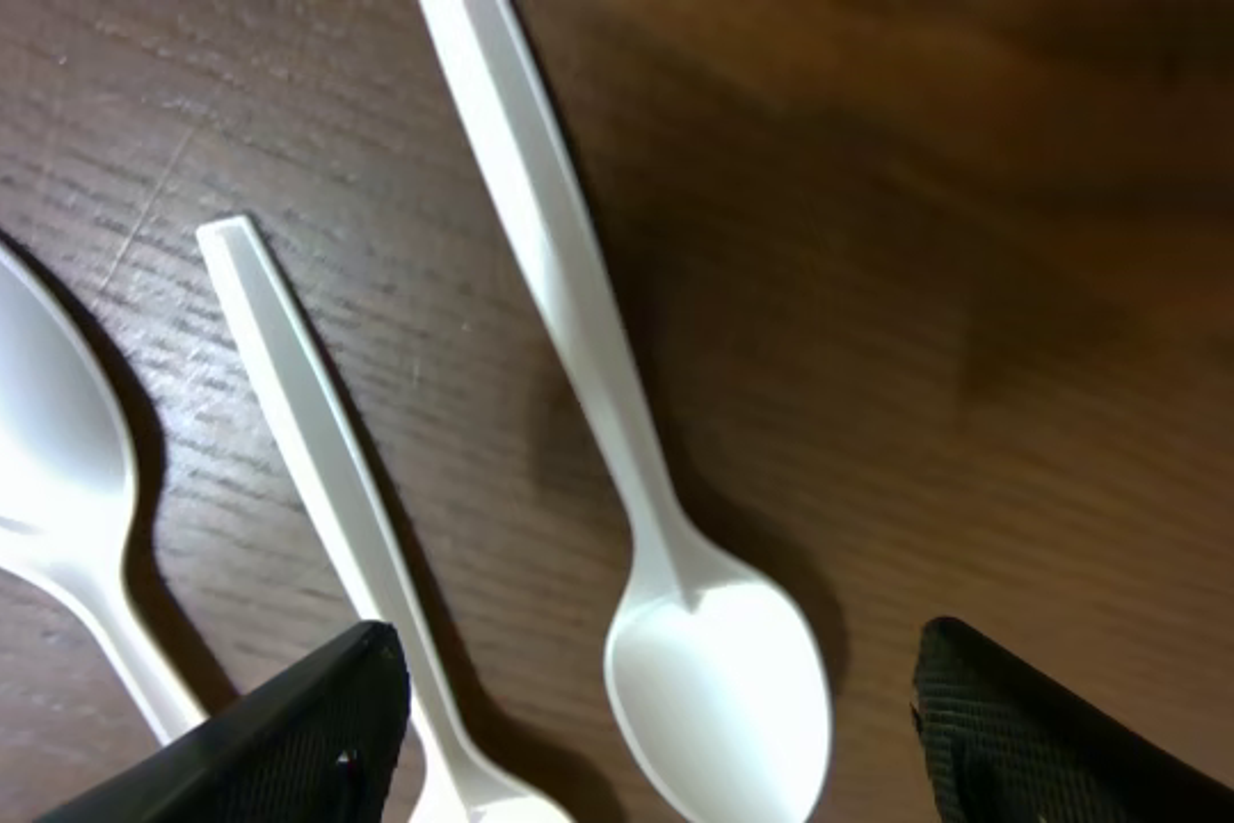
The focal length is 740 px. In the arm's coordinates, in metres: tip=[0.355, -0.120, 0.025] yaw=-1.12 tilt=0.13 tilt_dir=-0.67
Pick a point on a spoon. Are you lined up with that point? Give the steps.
Spoon: pixel (26, 437)
Spot straight below the gripper: (622, 534)
Gap right in the image ≈ -0.092 m
Gap up in the image ≈ 0.020 m
Image right, in the arm's axes = (cos(yaw), sin(yaw)) = (cos(-1.12), sin(-1.12)) = (0.436, -0.900)
Image up, in the arm's axes = (-sin(yaw), cos(yaw)) = (0.900, 0.436)
Move = gap right × image right + gap up × image up = -0.092 × (0.436, -0.900) + 0.020 × (0.900, 0.436) = (-0.022, 0.092) m
New position = tip + move = (0.355, -0.120) + (-0.022, 0.092) = (0.333, -0.028) m
Distance to move = √((-0.022)² + 0.092²) = 0.095 m
Lined up (within 0.02 m)? 0.095 ≥ 0.02, so no
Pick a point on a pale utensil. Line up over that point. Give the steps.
Pale utensil: pixel (350, 522)
Spot straight below the gripper: (622, 534)
Gap right in the image ≈ -0.046 m
Gap up in the image ≈ 0.004 m
Image right, in the arm's axes = (cos(yaw), sin(yaw)) = (cos(-1.12), sin(-1.12)) = (0.436, -0.900)
Image up, in the arm's axes = (-sin(yaw), cos(yaw)) = (0.900, 0.436)
Move = gap right × image right + gap up × image up = -0.046 × (0.436, -0.900) + 0.004 × (0.900, 0.436) = (-0.016, 0.043) m
New position = tip + move = (0.355, -0.120) + (-0.016, 0.043) = (0.339, -0.077) m
Distance to move = √((-0.016)² + 0.043²) = 0.046 m
Lined up already (within 0.02 m)? 0.046 ≥ 0.02, so no
